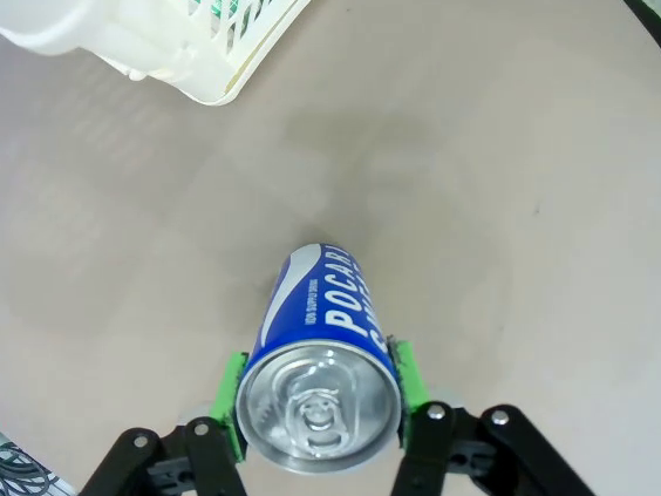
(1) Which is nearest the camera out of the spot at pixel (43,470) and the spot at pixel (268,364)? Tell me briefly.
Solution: The spot at pixel (268,364).
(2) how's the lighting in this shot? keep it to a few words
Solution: bright and fairly even
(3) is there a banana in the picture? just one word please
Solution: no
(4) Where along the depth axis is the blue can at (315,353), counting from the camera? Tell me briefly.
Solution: Around 11.1 centimetres.
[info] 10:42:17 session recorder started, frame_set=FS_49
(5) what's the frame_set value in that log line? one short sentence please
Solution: the frame_set value is FS_49.
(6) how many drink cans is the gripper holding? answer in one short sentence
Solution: the gripper is holding one can.
